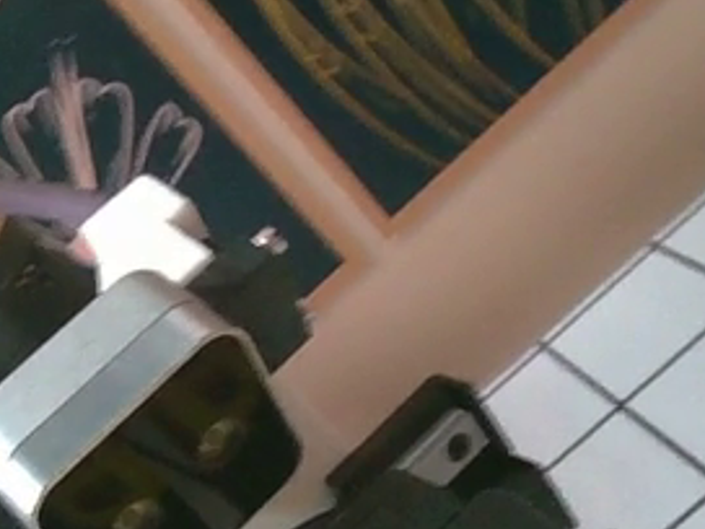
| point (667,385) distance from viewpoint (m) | 0.625 |
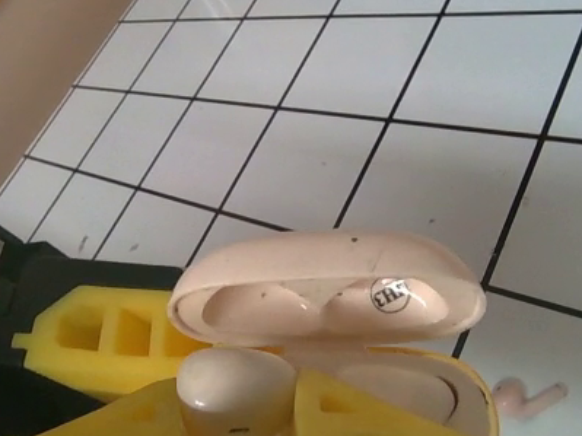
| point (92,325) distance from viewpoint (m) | 0.123 |
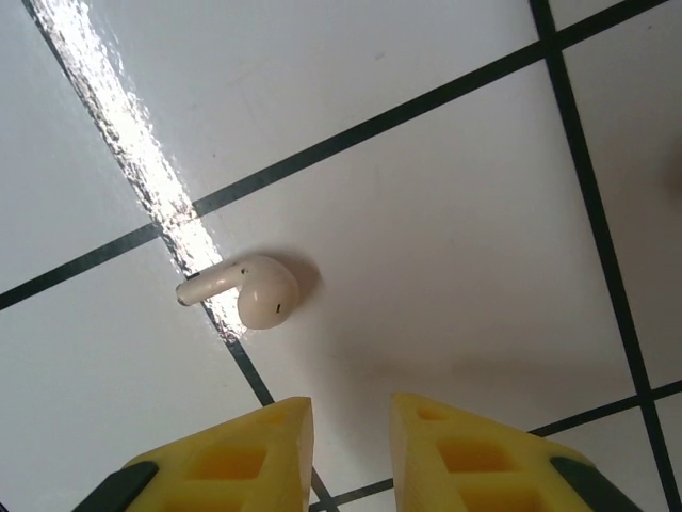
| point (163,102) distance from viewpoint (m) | 0.098 |
